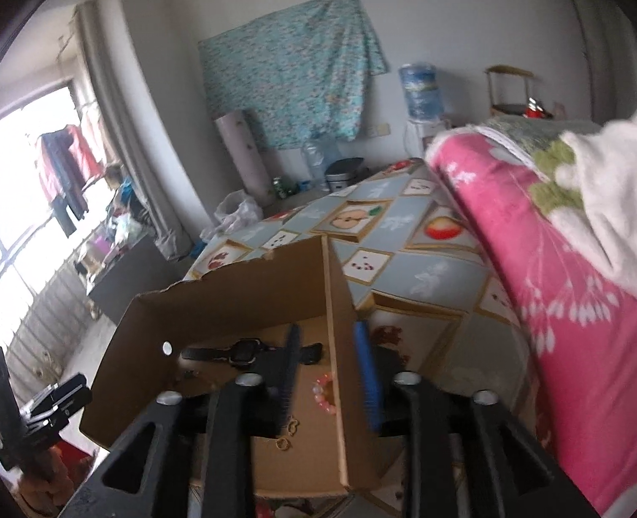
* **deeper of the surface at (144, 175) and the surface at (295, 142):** The surface at (295, 142)
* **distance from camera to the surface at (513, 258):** 0.25m
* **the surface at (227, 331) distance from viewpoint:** 0.33m
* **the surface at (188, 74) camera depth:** 1.38m
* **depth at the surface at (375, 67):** 1.34m
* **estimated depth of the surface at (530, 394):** 0.14m
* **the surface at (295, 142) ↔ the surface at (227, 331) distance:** 1.71m
